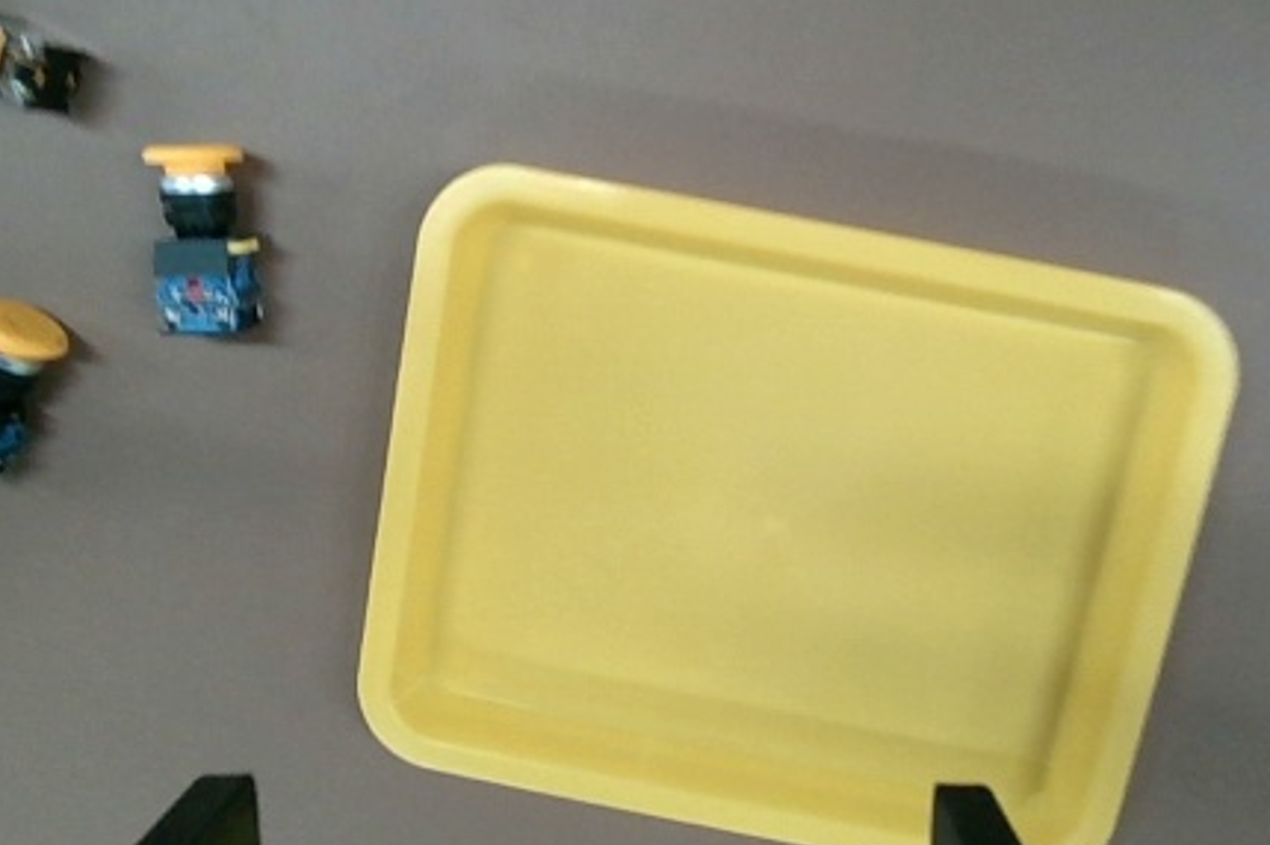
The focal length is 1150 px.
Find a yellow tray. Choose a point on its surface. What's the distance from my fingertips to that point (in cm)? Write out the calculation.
Where the fingertips would meet: pixel (608, 810), depth ≈ 16.4 cm
Yellow tray: pixel (790, 521), depth ≈ 50.0 cm
Ahead = object depth - fingertip depth = 50.0 - 16.4 = 33.6 cm
Right of the fingertips ≈ 5.7 cm
Down from the fingertips ≈ -0.4 cm
Straight-line distance = √(ahead² + right² + down²) = √(33.6² + 5.7² + (-0.4)²) = 34.1 cm
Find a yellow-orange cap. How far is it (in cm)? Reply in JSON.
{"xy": [16, 329], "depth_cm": 48.7}
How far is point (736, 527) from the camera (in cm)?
50.3
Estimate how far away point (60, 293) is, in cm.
50.7
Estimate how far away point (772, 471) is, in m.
0.497
